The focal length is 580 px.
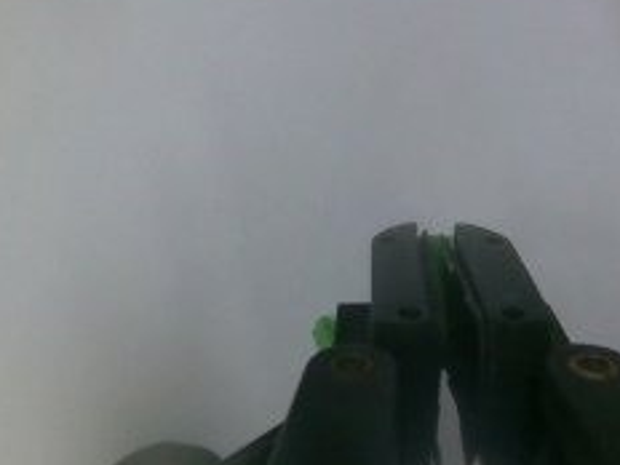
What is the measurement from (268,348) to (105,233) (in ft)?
0.190

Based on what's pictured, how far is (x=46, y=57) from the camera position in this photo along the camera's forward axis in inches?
7.49

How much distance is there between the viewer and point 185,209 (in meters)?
0.162

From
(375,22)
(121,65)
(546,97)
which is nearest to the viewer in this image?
(546,97)

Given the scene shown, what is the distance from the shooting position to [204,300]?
15.3 cm

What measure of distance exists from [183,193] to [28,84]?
0.067 m

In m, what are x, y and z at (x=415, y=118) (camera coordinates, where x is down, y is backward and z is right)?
(-0.030, -0.149, 0.028)

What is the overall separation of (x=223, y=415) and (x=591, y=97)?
4.70 inches

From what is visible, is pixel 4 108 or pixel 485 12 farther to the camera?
pixel 4 108

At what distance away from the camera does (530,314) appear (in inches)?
2.83

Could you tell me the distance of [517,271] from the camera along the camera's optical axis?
8.4 cm

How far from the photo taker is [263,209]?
0.155 m

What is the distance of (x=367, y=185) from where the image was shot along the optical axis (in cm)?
14.8

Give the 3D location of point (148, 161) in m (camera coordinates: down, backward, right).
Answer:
(-0.020, -0.169, -0.044)

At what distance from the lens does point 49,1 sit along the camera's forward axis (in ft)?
0.644

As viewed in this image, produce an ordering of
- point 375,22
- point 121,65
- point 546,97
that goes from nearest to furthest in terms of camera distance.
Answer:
point 546,97 < point 375,22 < point 121,65

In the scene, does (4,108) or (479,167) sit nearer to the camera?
(479,167)

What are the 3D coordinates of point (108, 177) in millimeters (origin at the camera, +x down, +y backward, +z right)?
(-15, -172, -56)

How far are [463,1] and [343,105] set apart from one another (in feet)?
0.143

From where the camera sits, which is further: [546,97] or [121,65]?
[121,65]

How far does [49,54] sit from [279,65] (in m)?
0.076

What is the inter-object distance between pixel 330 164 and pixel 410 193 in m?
0.023

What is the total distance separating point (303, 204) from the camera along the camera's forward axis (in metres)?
0.152
